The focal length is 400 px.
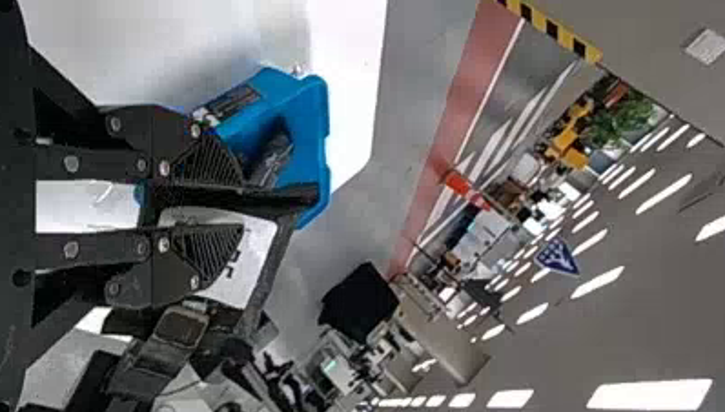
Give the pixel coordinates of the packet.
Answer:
(254, 257)

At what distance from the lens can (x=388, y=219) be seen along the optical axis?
186.87 inches

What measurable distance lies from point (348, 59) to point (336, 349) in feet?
20.180

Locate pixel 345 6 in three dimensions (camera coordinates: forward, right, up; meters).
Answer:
(0.497, -0.022, 0.253)

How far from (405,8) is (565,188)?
31.020 feet

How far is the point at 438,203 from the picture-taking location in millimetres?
6072

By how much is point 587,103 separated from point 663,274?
7198mm

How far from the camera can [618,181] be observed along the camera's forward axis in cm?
902.4

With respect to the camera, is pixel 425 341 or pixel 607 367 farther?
pixel 425 341

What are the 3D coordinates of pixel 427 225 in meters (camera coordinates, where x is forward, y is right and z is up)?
(6.564, 1.076, -0.321)

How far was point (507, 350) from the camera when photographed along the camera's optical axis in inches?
238.62

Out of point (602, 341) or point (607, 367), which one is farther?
point (602, 341)

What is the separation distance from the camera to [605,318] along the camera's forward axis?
4430 mm

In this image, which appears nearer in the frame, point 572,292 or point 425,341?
point 572,292

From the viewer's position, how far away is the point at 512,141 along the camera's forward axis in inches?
274.48

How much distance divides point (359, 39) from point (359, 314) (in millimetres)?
4729

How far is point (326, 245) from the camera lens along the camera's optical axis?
373.3cm

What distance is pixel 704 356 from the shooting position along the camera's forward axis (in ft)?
9.071
